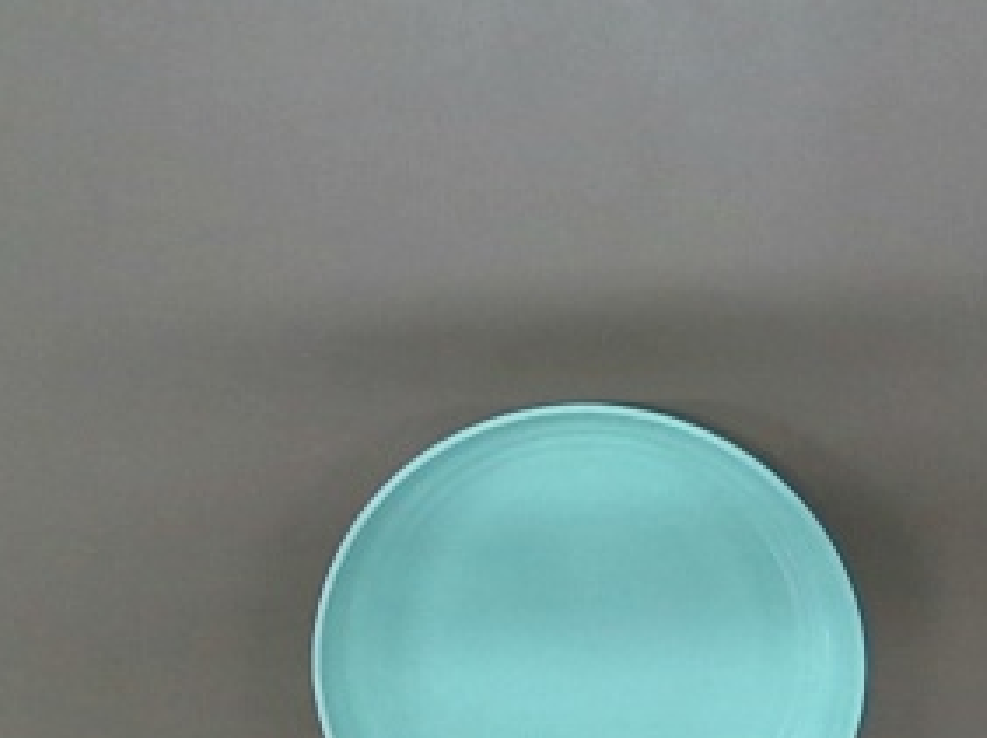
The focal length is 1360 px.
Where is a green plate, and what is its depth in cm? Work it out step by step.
Position in the image: (589, 648)
Edges: (316, 664), (862, 664)
Size in pixels = 862 − 316 = 546 px
Real size ≈ 19.6 cm
Distance = focal length × real size ÷ size in pixels = 1360 × 19.6 ÷ 546 = 48.8 cm
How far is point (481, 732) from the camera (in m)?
0.510
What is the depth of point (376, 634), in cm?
50.0
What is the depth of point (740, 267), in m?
0.485
